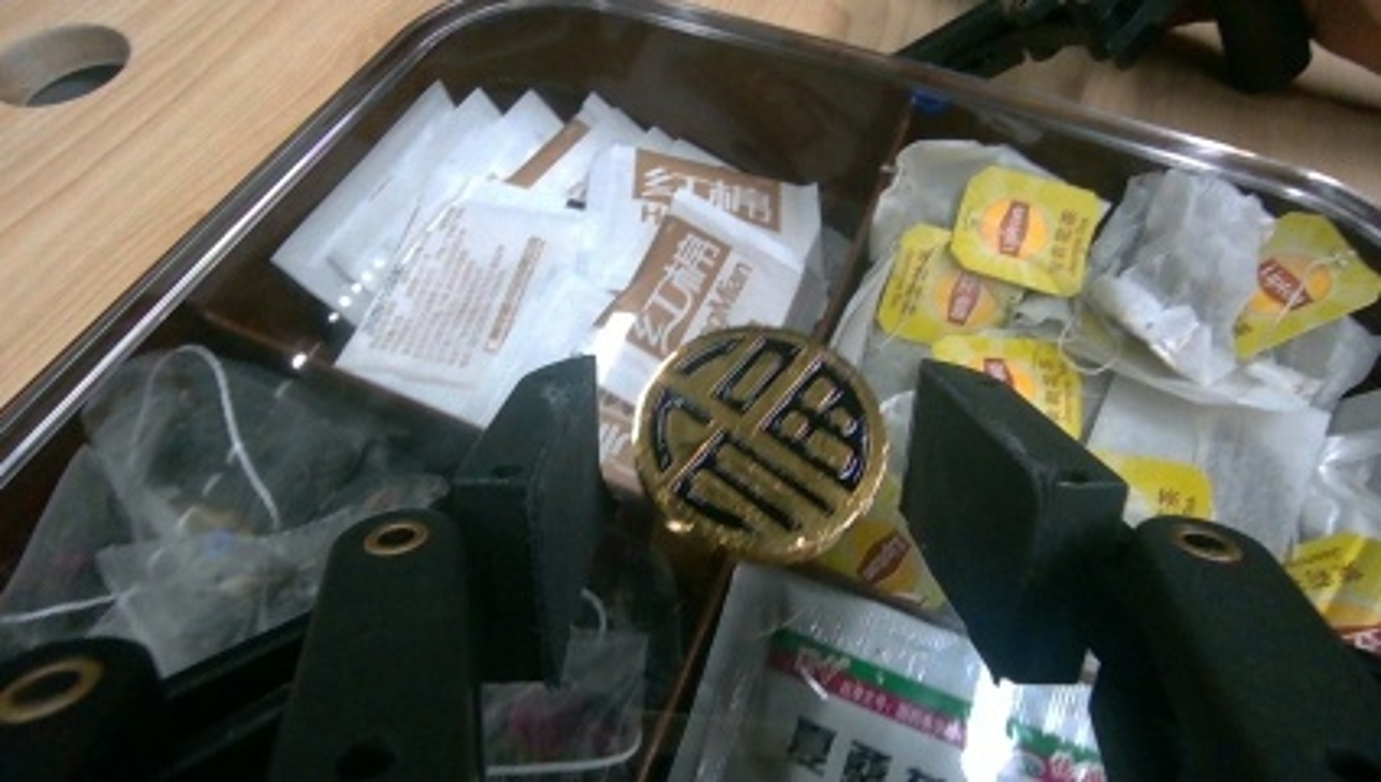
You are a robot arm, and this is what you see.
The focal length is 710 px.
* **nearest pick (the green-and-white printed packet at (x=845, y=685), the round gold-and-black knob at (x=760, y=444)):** The round gold-and-black knob.
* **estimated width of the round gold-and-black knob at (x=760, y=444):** 0.03m.
